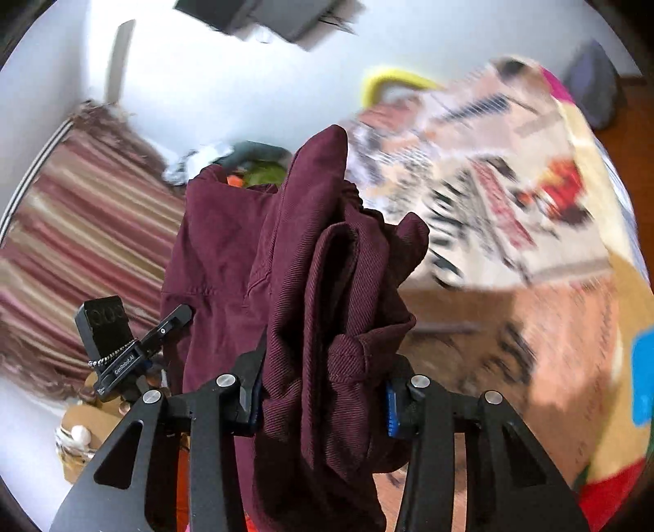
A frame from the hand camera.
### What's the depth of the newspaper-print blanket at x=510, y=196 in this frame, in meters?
The camera is 0.327 meters from the newspaper-print blanket at x=510, y=196.

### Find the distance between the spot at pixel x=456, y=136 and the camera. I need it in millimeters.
Its depth is about 442 millimeters.

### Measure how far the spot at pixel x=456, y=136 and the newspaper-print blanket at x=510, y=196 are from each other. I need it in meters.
Estimated: 0.207 meters.

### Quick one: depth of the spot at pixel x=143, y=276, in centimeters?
149.6 centimeters or so.

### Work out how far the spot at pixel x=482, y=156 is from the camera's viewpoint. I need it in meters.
It's 0.405 meters away.

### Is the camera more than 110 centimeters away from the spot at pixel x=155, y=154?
yes

